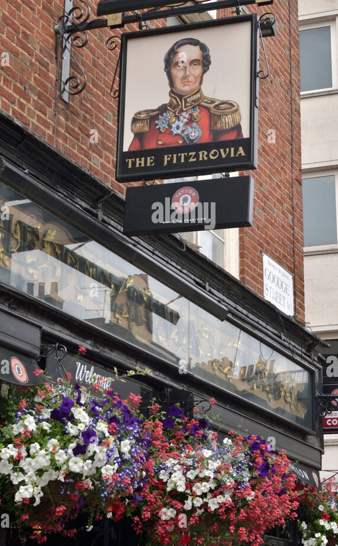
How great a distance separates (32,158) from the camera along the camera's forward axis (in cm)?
740

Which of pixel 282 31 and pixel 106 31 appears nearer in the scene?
pixel 106 31

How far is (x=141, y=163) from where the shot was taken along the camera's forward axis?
300 inches

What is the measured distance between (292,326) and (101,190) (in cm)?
485

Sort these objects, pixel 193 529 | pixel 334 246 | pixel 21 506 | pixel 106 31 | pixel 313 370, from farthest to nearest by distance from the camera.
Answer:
1. pixel 334 246
2. pixel 313 370
3. pixel 106 31
4. pixel 193 529
5. pixel 21 506

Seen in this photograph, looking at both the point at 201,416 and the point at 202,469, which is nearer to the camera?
the point at 202,469

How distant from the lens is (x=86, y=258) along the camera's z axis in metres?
7.89

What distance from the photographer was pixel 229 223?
755 cm

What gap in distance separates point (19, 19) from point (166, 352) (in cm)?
324

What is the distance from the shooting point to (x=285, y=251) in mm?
12680

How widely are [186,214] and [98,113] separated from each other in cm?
165

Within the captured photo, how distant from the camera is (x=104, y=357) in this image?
7.98 metres

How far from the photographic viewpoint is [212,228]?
7497 millimetres

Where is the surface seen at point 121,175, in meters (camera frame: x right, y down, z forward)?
(-0.37, -0.76, 7.63)

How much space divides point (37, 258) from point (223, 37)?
2.32 m

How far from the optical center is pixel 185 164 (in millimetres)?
7394

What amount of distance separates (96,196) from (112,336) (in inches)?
46.0

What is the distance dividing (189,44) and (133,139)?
0.88 metres

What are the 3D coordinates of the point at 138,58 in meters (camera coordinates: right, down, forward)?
(-0.25, -1.75, 7.98)

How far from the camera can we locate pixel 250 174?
38.0 ft

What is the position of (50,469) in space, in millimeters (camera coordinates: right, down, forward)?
(-716, 1183, 5970)

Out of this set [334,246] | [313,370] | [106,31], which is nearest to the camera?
[106,31]

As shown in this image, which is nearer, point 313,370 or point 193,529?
point 193,529
